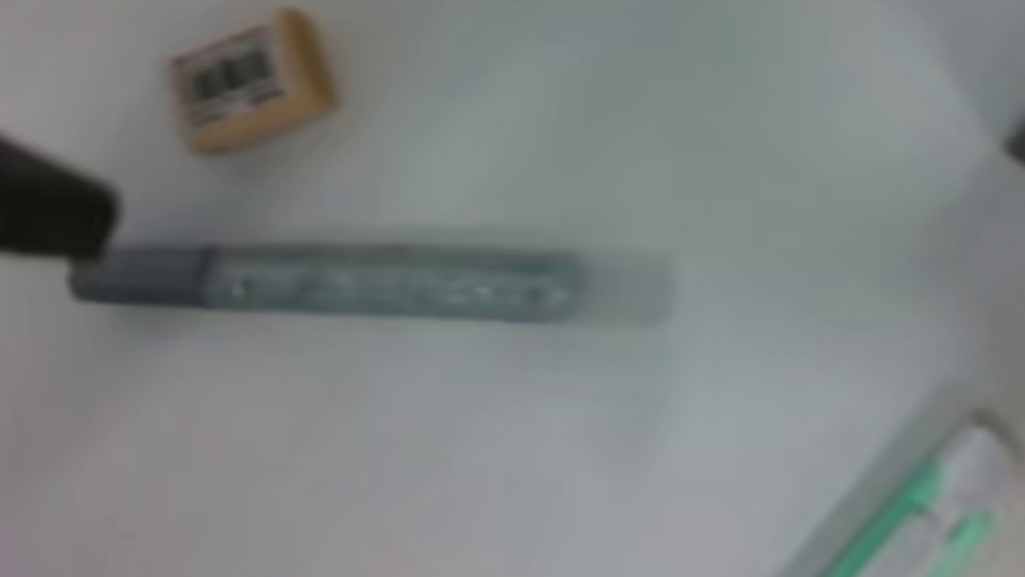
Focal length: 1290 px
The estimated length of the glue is 4.5 inches.
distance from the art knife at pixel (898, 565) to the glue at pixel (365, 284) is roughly 4.7 inches
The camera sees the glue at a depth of 10.5 inches.
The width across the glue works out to 0.6 inches.
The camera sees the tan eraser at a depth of 10.8 inches.
